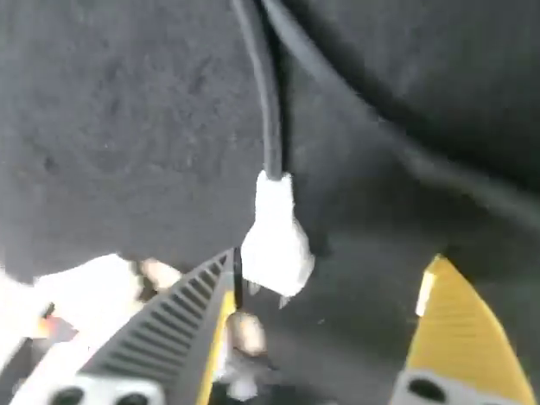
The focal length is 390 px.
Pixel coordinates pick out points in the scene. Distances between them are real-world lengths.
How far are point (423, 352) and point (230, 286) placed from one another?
0.170ft

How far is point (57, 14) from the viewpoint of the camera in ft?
0.31

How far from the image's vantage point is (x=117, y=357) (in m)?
0.08

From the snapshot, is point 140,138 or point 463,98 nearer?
point 463,98

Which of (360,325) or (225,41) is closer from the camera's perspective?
(225,41)

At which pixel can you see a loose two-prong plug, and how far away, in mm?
[276, 248], 134 mm

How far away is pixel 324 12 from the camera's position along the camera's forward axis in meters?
0.07

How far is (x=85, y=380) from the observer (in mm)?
73

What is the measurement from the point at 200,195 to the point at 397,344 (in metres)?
0.11

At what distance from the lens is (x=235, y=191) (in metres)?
0.12

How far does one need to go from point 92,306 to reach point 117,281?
0.073 ft

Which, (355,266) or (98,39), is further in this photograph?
(355,266)

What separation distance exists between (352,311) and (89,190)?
0.378ft

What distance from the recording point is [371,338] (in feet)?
0.57

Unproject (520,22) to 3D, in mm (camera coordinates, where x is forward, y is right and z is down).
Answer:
(67, 43, -31)

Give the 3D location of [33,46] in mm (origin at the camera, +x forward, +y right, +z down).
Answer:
(105, -64, -42)

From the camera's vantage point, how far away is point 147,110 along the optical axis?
0.11 m

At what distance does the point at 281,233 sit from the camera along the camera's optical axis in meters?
0.13
